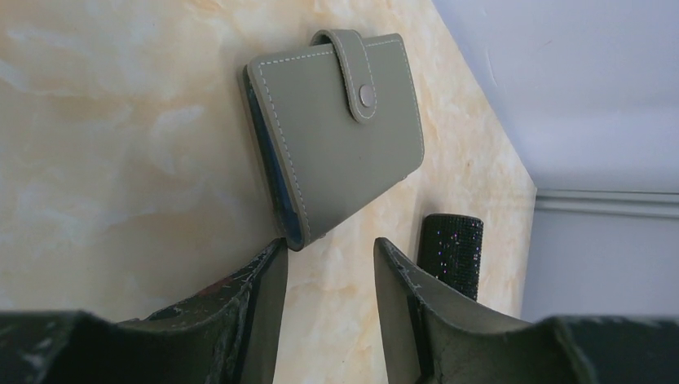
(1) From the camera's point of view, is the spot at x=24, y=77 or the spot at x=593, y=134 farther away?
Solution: the spot at x=593, y=134
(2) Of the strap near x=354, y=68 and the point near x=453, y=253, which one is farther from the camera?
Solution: the point near x=453, y=253
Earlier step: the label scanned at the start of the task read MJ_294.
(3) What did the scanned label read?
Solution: MJ_294
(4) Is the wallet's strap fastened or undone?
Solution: The strap is fastened over the front.
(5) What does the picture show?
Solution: A robot gripper is over a marbled surface with a grey-green wallet-like case and a dark textured object on it.
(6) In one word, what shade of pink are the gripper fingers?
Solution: Black
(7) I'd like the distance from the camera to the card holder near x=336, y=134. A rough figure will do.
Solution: roughly 15 centimeters
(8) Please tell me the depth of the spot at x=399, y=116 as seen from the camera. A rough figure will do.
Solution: roughly 19 centimeters
